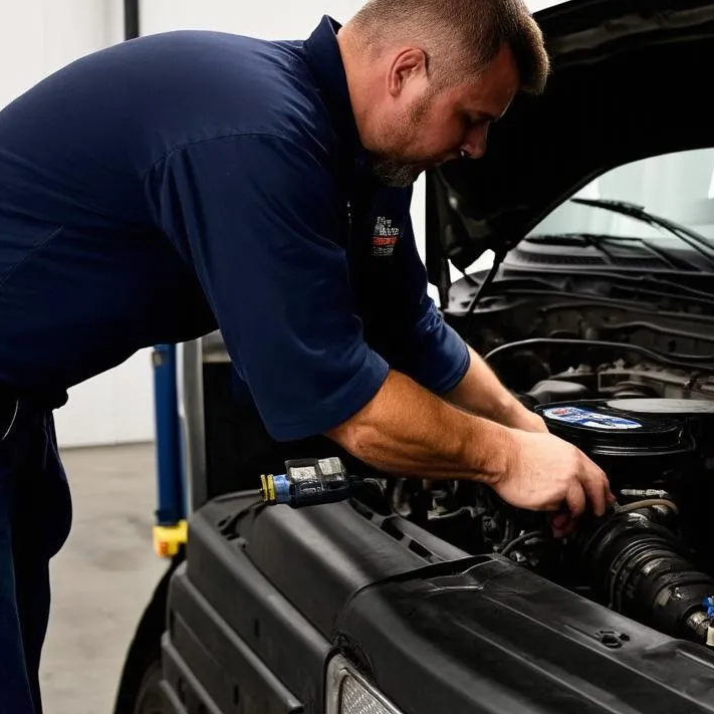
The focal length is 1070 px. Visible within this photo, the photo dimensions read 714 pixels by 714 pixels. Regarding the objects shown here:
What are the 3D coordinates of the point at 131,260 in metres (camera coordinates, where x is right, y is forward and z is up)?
(-0.31, 1.49, 0.13)

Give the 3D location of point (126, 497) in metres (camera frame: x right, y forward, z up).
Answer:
(-1.11, 5.22, -0.67)

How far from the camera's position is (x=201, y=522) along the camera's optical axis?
6.52ft

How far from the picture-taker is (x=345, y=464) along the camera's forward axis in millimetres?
2112

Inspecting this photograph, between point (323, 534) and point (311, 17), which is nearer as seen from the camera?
point (323, 534)

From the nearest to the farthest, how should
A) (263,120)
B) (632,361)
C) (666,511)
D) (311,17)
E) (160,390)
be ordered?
(263,120), (666,511), (632,361), (160,390), (311,17)

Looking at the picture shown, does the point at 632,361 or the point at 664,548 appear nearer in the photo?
the point at 664,548

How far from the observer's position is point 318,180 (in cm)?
132

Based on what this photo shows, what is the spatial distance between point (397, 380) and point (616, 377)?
3.12ft

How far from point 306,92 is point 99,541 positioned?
11.2 feet

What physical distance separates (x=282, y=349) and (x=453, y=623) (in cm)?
38

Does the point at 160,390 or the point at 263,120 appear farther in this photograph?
the point at 160,390

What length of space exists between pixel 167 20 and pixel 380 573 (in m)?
5.37

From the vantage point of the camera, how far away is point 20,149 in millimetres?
1502

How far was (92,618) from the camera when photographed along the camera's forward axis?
12.2 ft

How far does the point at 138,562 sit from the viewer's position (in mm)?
4258

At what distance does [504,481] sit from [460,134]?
49cm

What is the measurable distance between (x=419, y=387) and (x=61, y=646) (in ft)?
8.33

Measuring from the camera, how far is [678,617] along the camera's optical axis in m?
1.33

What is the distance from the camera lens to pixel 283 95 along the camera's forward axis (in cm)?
135

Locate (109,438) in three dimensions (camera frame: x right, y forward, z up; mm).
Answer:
(-1440, 6316, -472)

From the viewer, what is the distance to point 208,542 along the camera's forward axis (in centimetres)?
192

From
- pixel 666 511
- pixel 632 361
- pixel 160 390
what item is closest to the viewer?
pixel 666 511
